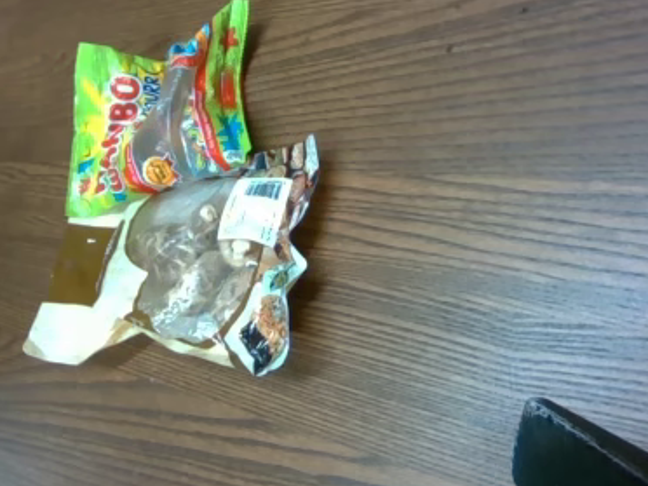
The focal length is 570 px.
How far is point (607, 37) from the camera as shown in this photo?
32.4 centimetres

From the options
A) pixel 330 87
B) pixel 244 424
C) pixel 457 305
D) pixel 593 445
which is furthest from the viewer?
pixel 330 87

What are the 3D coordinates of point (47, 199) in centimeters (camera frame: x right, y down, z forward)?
(-25.7, -4.0, 49.4)

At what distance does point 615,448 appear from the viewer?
0.081 metres

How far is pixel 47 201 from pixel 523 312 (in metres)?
0.409

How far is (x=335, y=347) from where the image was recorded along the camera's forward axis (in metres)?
0.345

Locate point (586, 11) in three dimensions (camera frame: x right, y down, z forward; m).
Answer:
(0.144, -0.129, 0.333)

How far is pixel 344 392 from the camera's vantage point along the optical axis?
336 millimetres

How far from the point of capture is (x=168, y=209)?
39.0 centimetres

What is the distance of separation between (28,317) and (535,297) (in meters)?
0.399

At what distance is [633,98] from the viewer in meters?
0.312

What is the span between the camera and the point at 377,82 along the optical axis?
14.84 inches

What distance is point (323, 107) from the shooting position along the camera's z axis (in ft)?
1.281

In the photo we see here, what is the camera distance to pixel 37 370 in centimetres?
44.6

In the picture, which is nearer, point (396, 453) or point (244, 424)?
point (396, 453)

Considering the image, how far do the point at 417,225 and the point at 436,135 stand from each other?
0.187 feet

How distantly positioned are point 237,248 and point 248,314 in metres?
0.043

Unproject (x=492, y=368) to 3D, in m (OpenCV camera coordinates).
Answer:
(0.084, 0.064, 0.308)

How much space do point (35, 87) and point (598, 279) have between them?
0.531m

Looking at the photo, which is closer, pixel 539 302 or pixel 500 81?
pixel 539 302

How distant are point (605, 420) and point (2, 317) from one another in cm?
46.4

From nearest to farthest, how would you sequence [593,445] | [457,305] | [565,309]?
[593,445] < [565,309] < [457,305]
